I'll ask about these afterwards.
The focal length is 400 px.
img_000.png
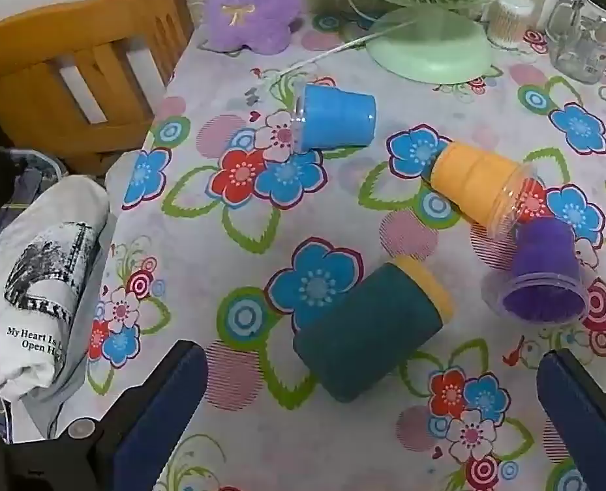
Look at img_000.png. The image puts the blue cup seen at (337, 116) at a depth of 15 in.
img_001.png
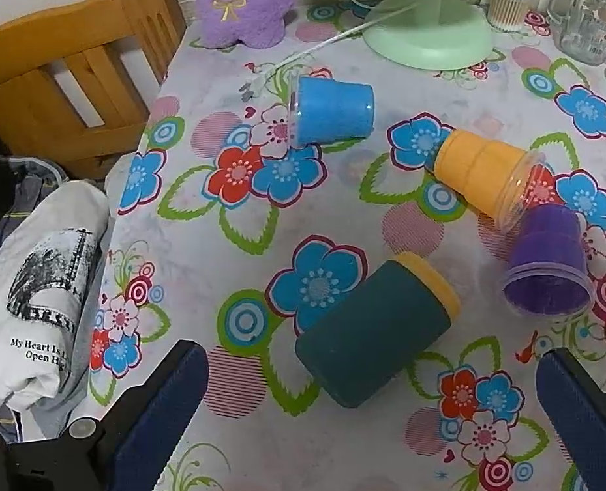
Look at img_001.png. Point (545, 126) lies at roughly 15 in from the camera.
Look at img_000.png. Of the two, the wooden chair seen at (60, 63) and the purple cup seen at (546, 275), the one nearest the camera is the purple cup.
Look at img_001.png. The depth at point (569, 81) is 16 in.
